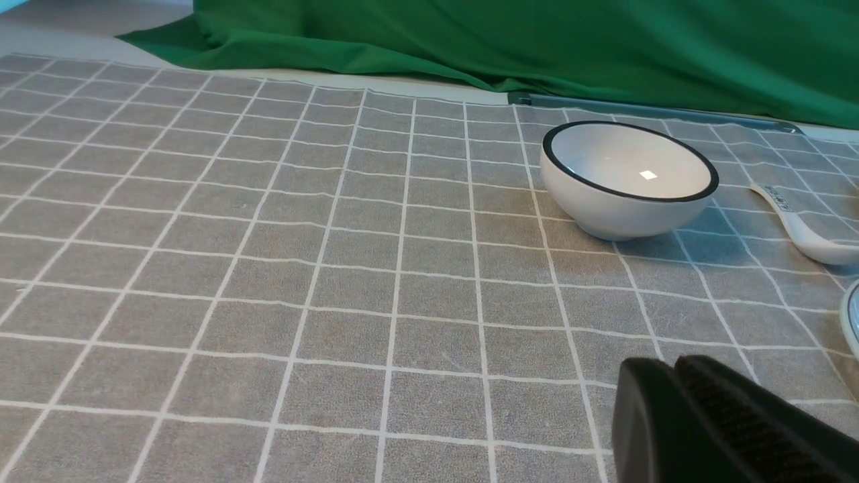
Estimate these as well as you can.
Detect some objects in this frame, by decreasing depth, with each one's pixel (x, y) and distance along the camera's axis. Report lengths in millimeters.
1. green cloth: [796, 60], 609 mm
2. white bowl: [618, 181], 433 mm
3. white spoon: [813, 245], 423 mm

